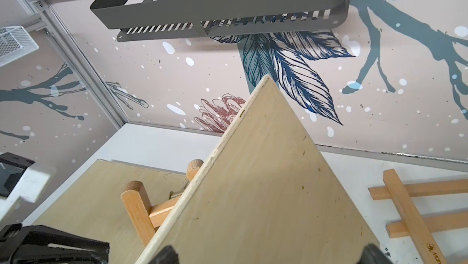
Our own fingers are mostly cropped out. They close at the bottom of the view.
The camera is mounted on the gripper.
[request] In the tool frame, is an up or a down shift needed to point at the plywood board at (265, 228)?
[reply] down
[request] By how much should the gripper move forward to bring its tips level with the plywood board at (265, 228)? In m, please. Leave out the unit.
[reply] 0.075
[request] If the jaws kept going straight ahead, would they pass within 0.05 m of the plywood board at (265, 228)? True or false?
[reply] False
